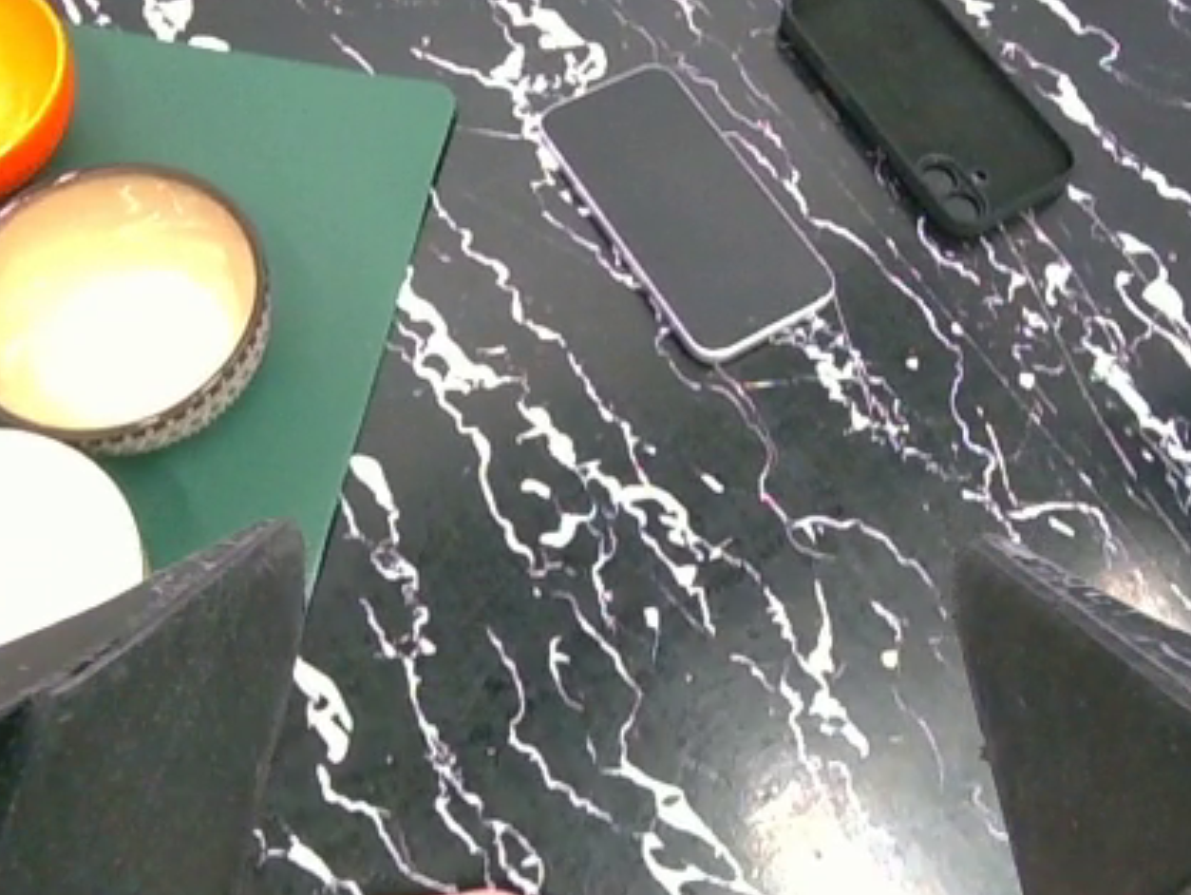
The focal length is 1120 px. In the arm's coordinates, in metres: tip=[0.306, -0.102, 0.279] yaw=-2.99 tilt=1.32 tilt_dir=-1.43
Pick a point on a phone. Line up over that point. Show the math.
Phone: at (696, 229)
Spot straight below the gripper: (605, 799)
Error right in the picture: about 0.034 m
Error up in the picture: about 0.233 m
Picture right, in the arm's axes = (cos(yaw), sin(yaw)) = (cos(-2.99), sin(-2.99)) = (-0.989, -0.151)
Picture up, in the arm's axes = (-sin(yaw), cos(yaw)) = (0.151, -0.989)
Move = error right * picture right + error up * picture up = 0.034 * (-0.989, -0.151) + 0.233 * (0.151, -0.989) = (0.002, -0.236) m
Goal = tip + move = (0.306, -0.102) + (0.002, -0.236) = (0.308, -0.338) m
Distance to move = sqrt(0.002^2 + (-0.236)^2) = 0.236 m
Lined up before moving (within 0.02 m)? 0.236 >= 0.02, so no
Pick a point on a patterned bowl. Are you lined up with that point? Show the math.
Patterned bowl: at (109, 303)
Spot straight below the gripper: (605, 799)
Error right in the picture: about -0.196 m
Error up in the picture: about 0.174 m
Picture right, in the arm's axes = (cos(yaw), sin(yaw)) = (cos(-2.99), sin(-2.99)) = (-0.989, -0.151)
Picture up, in the arm's axes = (-sin(yaw), cos(yaw)) = (0.151, -0.989)
Move = error right * picture right + error up * picture up = -0.196 * (-0.989, -0.151) + 0.174 * (0.151, -0.989) = (0.220, -0.142) m
Goal = tip + move = (0.306, -0.102) + (0.220, -0.142) = (0.526, -0.244) m
Distance to move = sqrt(0.220^2 + (-0.142)^2) = 0.262 m
Lined up (within 0.02 m)? 0.262 >= 0.02, so no
